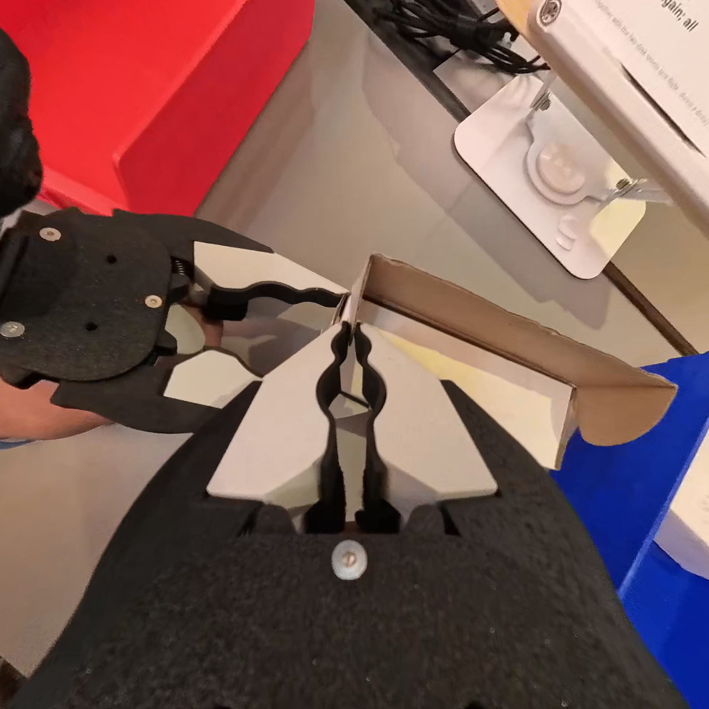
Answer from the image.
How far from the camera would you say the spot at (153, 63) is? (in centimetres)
26.4 centimetres
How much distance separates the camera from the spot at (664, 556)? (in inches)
11.7 inches
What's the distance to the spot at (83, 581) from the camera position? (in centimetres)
20.3 centimetres
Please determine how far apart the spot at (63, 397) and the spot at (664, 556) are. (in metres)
0.491 metres
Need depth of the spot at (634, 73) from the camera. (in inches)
7.6 inches
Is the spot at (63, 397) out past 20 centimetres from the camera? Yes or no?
no
